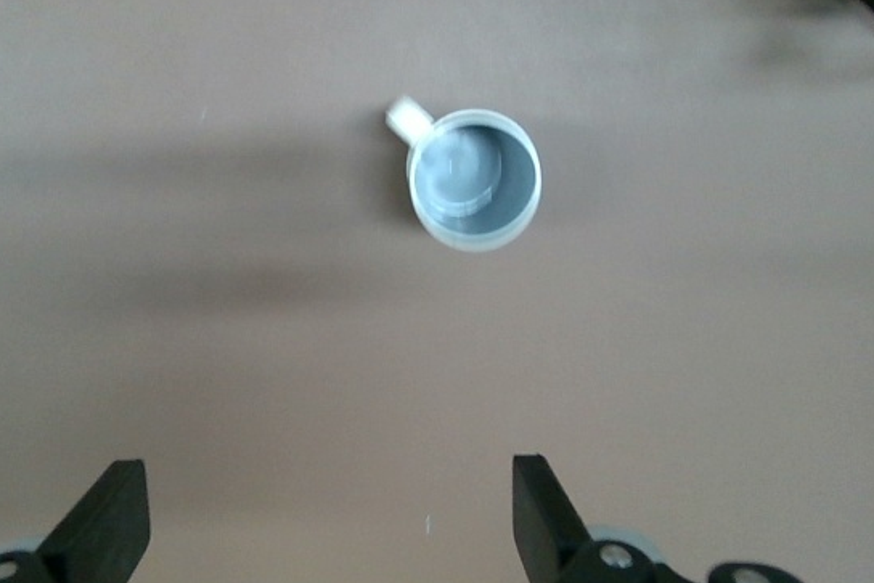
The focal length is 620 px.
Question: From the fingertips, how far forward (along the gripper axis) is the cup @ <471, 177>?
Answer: About 313 millimetres.

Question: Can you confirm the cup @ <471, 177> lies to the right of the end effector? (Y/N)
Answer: Y

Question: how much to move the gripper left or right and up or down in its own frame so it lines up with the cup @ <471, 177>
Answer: Right by 87 millimetres, up by 71 millimetres.

